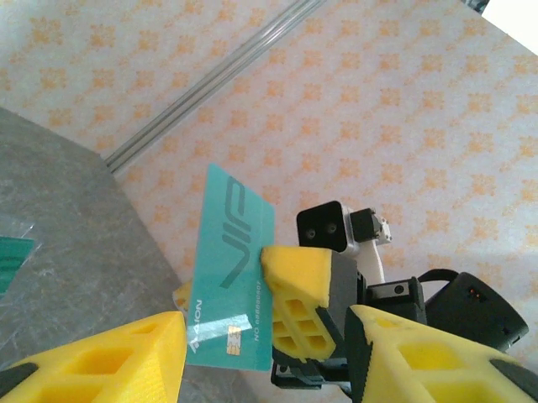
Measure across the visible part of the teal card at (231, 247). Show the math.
Actual size: about 8.5 cm
Opposite edges: (228, 368), (234, 178)
Size in the image = sqrt((234 - 228)^2 + (368 - 178)^2) = 190 px
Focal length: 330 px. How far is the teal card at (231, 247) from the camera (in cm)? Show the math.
Distance = focal length * actual size / size in the image = 330 * 8.5 / 190 = 14.8 cm
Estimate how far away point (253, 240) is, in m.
0.165
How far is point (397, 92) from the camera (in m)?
0.787
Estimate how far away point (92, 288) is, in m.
0.468
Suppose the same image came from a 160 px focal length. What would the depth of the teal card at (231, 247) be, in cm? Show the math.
Distance = focal length * actual size / size in the image = 160 * 8.5 / 190 = 7.2 cm
